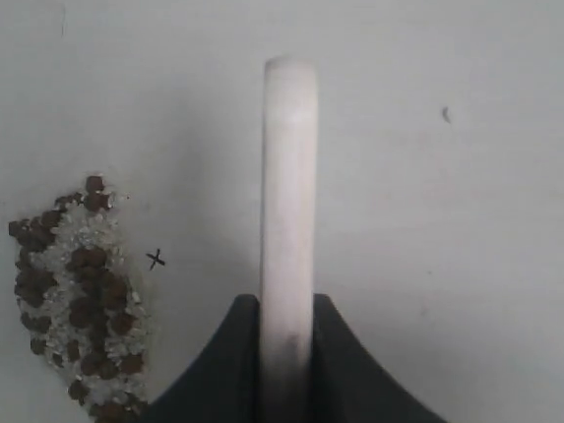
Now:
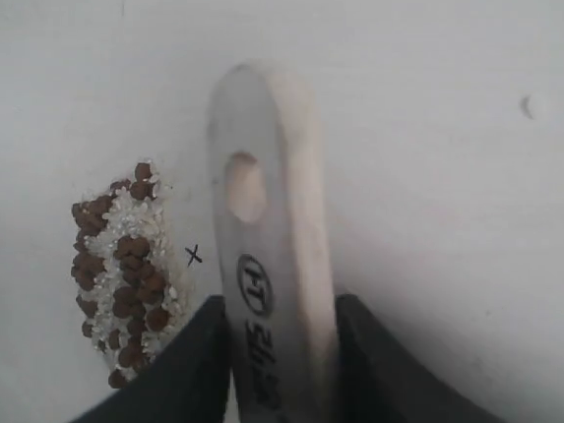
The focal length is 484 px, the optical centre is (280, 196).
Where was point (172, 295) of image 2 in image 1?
[136, 299]
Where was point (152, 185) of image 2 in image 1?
[106, 196]
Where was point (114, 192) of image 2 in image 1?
[63, 206]
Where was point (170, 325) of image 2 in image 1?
[135, 327]
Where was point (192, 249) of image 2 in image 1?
[154, 253]
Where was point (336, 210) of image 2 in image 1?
hidden
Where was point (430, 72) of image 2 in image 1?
[371, 89]
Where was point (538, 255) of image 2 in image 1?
[462, 224]
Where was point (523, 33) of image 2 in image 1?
[440, 61]
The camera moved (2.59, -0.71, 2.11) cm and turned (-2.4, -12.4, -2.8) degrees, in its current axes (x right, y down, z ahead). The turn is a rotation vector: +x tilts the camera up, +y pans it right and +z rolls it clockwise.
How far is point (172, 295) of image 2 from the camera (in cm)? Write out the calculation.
Same point in image 1: (136, 299)
Lens distortion: small
Without the rotation = (136, 299) rotated by (2.4, 12.4, 2.8) degrees = (241, 270)
Disparity in x = 241 - 172 = 69 px
Pixels from centre = 241 - 280 = -39 px
Depth = (focal length * move right - pixels from centre * move ahead) / disparity = (484 * 2.59 - (-39) * 2.11) / 69 = (1253.56 - (-82.29)) / 69 = 1335.85 / 69 = 19.4 cm
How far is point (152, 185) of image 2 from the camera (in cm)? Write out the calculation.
Same point in image 1: (106, 196)
Lens distortion: small
Without the rotation = (106, 196) rotated by (2.4, 12.4, 2.8) degrees = (218, 171)
Disparity in x = 218 - 152 = 66 px
Pixels from centre = 218 - 280 = -62 px
Depth = (focal length * move right - pixels from centre * move ahead) / disparity = (484 * 2.59 - (-62) * 2.11) / 66 = (1253.56 - (-130.82)) / 66 = 1384.38 / 66 = 21.0 cm
